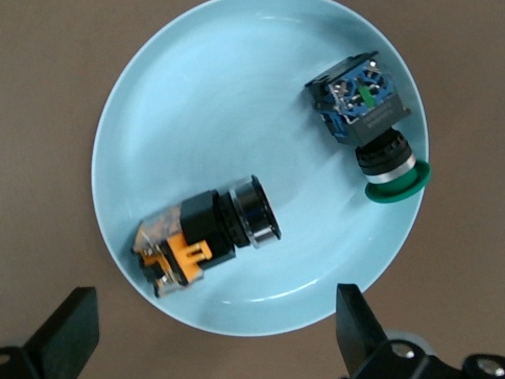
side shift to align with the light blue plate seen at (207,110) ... left by 0.009 m
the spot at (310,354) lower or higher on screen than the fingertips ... lower
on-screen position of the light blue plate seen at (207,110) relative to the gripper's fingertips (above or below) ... above
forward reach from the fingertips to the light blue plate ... 0.057 m
